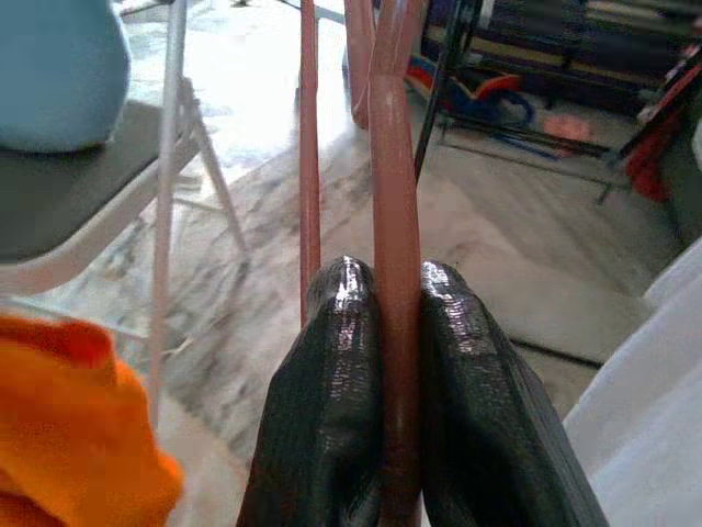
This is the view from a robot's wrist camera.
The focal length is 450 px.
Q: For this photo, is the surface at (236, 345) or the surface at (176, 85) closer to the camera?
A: surface at (176, 85)
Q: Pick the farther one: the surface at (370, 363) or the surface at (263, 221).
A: surface at (263, 221)
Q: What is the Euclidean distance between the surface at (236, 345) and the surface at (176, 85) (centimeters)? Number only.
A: 47.2
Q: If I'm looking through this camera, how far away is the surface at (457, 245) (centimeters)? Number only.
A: 103.6
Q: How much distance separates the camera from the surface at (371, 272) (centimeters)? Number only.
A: 8.7
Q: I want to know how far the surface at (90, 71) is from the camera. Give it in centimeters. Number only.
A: 49.0
